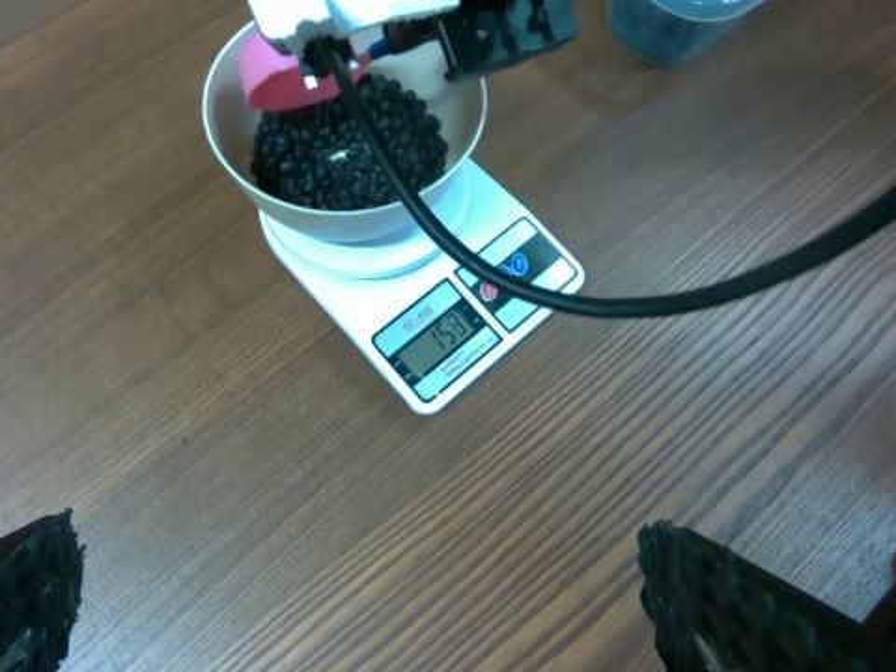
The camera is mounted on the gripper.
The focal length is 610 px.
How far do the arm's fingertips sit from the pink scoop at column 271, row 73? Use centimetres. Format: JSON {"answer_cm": 30.4}
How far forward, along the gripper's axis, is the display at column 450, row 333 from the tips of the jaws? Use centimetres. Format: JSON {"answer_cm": 28.3}
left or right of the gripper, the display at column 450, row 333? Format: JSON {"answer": "right"}
